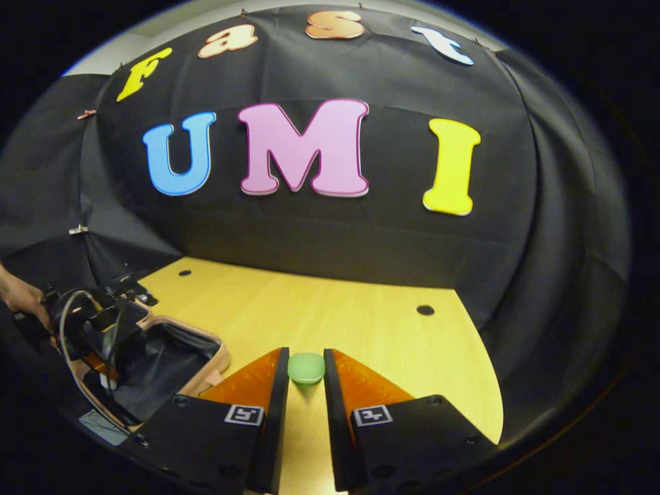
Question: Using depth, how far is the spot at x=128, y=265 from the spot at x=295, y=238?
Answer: ~30.9 in

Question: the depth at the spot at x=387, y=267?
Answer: ~26.8 in

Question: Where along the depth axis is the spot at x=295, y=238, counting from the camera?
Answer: ~26.8 in

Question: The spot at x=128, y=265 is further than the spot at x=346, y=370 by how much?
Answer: ~22.1 in

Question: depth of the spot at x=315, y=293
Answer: ~25.9 in

